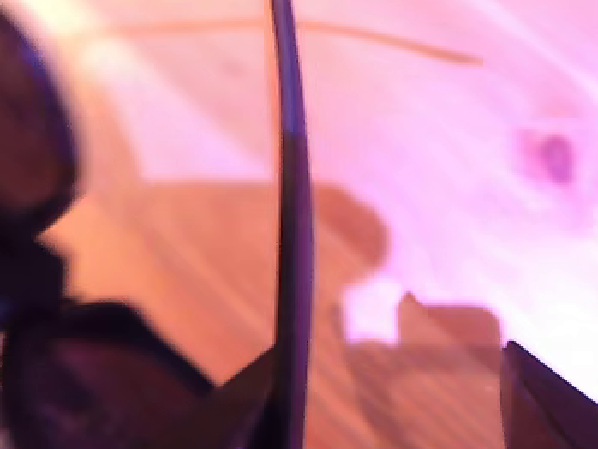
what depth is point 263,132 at ~0.250m
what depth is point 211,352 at ~0.241m
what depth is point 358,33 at ~0.251m
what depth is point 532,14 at ~0.245m
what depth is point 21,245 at ~0.144m
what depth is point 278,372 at ~0.118m
